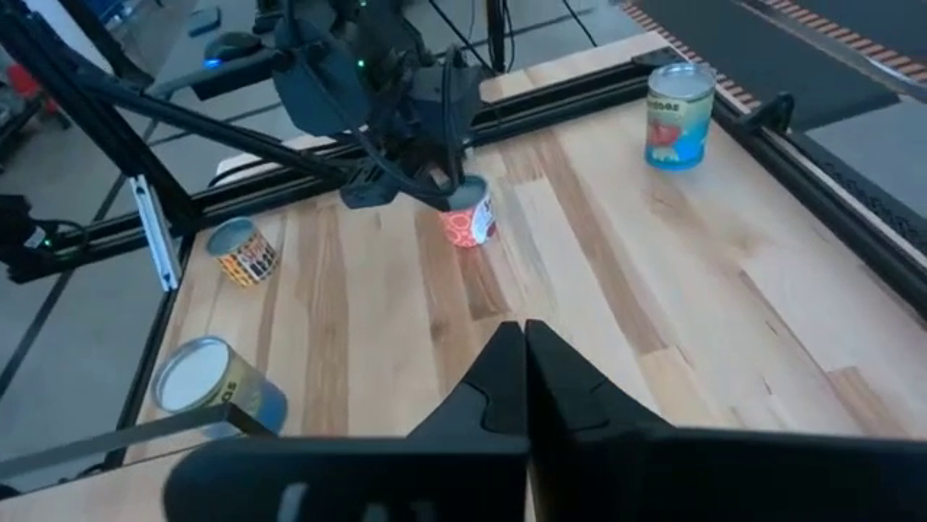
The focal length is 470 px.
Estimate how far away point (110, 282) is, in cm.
216.5
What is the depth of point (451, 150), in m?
0.426
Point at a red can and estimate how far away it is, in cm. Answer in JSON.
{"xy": [468, 219], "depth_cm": 51.2}
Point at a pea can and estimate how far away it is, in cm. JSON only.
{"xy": [204, 377], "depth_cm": 37.8}
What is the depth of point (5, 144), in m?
3.205
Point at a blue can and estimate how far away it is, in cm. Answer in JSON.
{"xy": [681, 99], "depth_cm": 48.9}
